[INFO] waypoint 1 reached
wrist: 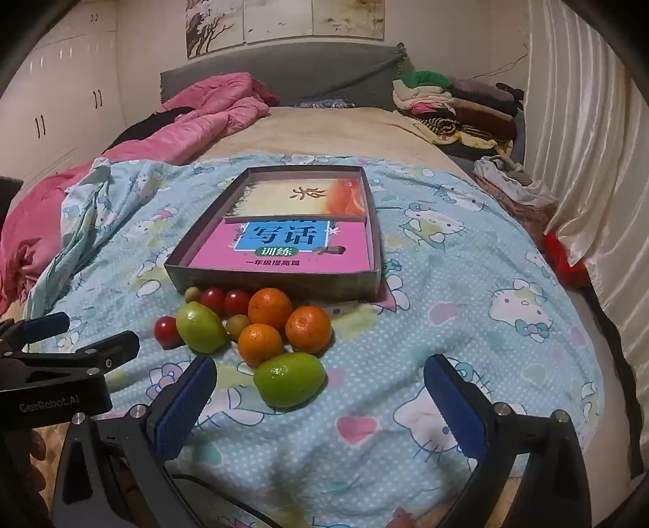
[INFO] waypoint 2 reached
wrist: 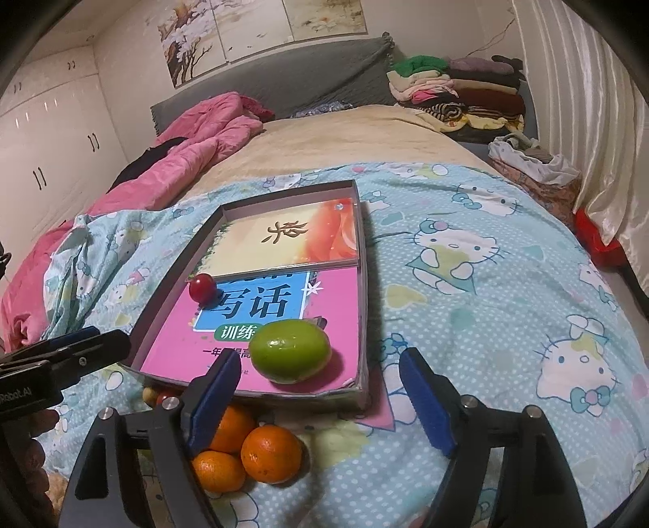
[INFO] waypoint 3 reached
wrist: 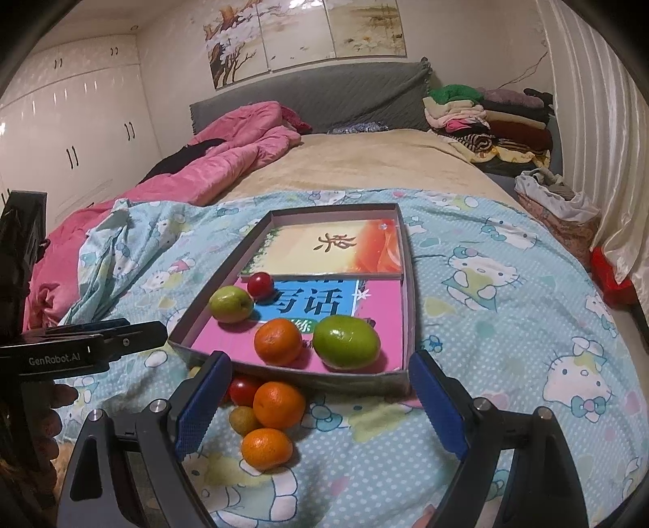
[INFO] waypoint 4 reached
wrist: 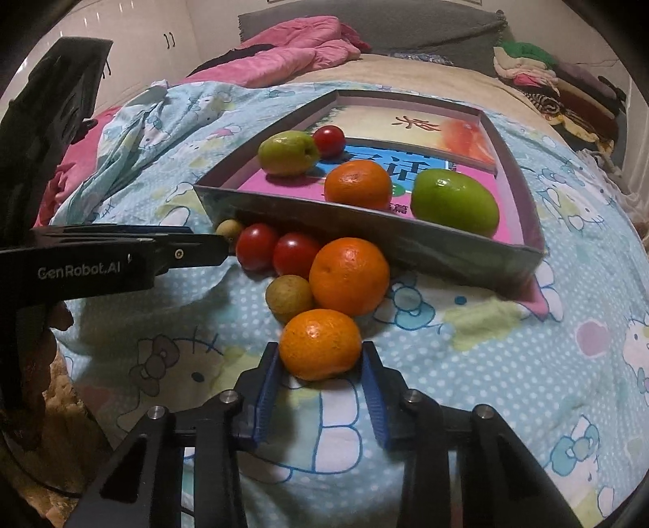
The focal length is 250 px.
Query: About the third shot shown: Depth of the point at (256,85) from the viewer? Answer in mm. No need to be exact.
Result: About 1592 mm from the camera.
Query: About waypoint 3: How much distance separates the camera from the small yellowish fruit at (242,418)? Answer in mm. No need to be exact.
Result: I'd estimate 169 mm.
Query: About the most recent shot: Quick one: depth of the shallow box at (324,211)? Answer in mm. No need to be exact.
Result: 121 mm or so.
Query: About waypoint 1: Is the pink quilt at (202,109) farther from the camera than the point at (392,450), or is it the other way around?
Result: The pink quilt at (202,109) sits farther back.
